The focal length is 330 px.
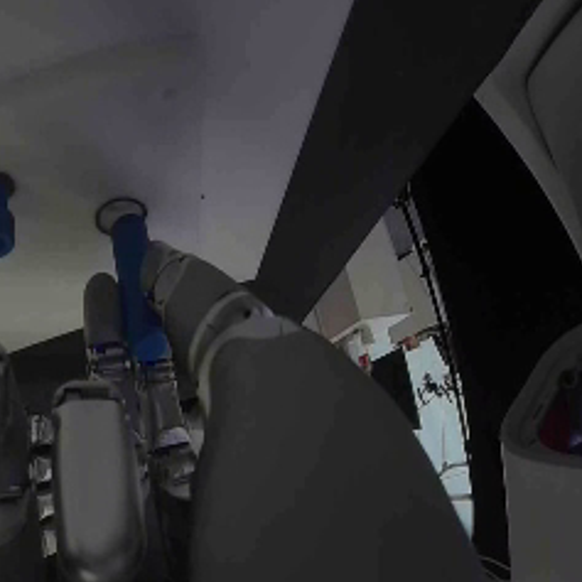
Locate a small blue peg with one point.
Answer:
(136,266)

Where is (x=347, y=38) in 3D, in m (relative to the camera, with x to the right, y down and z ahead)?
(0.023, -0.075, 0.113)

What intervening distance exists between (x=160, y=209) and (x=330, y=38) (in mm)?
88

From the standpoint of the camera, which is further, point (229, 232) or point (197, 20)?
point (229, 232)

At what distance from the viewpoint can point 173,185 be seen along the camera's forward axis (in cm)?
13.2

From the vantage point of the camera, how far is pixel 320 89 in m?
0.130

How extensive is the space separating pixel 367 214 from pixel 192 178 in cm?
14.5

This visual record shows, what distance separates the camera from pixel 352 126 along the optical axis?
0.517ft

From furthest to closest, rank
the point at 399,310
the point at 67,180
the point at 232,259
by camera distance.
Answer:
1. the point at 399,310
2. the point at 232,259
3. the point at 67,180

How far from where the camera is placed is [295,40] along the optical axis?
106mm

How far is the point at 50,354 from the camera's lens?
0.211 m

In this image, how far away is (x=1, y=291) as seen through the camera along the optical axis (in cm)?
12.5

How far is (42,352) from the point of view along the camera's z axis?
0.661ft

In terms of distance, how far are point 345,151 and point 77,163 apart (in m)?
0.125

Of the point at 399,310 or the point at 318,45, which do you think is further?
the point at 399,310

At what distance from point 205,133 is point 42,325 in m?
0.145

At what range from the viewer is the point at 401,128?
0.566ft

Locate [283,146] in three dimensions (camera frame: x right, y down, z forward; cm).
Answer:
(-0.2, -5.3, 14.9)
